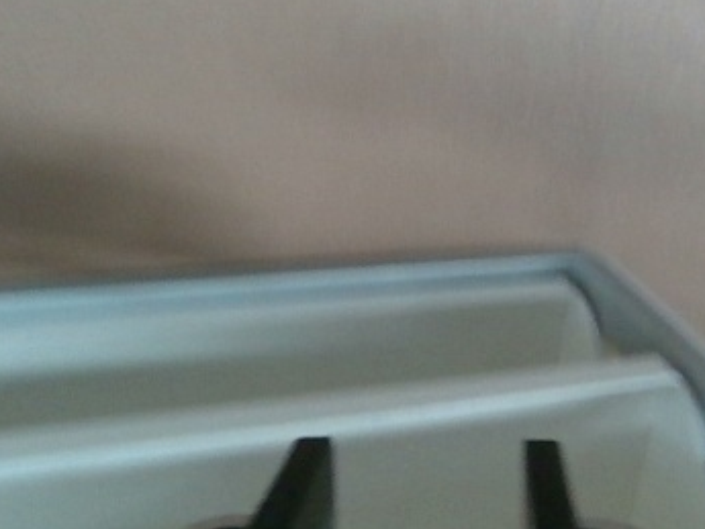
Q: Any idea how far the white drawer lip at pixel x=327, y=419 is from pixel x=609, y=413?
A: 3.2 inches
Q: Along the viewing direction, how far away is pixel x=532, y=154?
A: 11.1 inches
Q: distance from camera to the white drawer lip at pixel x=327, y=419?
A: 8.4 inches
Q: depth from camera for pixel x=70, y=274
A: 10.7 inches
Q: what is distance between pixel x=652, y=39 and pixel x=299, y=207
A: 5.5 inches
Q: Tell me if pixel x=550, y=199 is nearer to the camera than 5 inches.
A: no
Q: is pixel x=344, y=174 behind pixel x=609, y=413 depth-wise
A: yes
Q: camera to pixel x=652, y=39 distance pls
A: 10.7 inches
